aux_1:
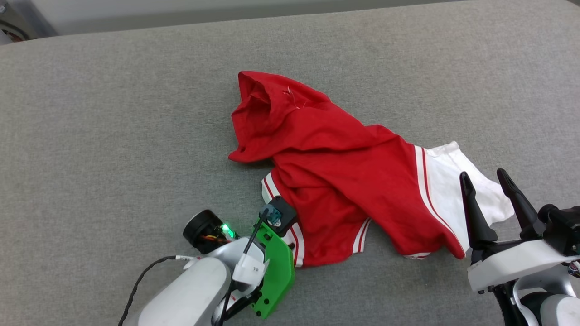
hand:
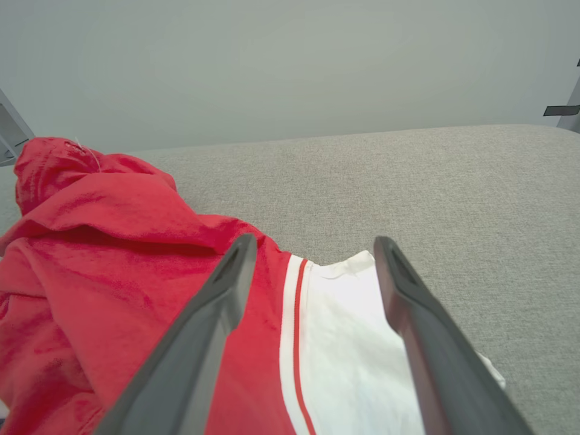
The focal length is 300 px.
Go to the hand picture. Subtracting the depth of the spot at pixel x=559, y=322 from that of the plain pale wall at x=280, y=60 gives 35.5 cm.
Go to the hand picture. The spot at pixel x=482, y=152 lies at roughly 32.8 cm from the camera.
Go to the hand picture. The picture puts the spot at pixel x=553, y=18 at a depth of 43.1 cm.
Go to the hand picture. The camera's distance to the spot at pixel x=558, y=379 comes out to 15.9 cm.
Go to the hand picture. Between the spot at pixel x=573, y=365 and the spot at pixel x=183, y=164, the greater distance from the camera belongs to the spot at pixel x=183, y=164.
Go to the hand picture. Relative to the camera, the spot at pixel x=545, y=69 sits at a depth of 48.3 cm.
